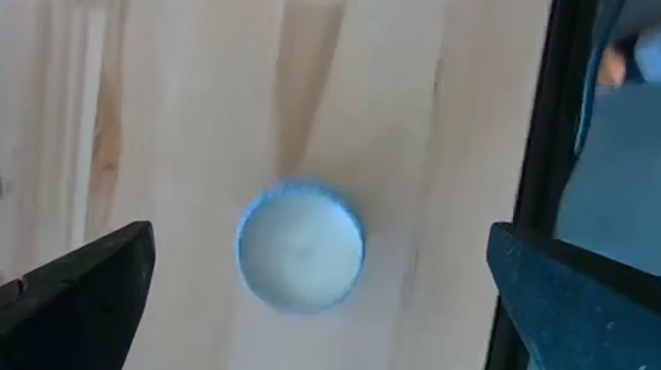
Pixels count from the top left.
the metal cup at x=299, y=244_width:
6 cm.
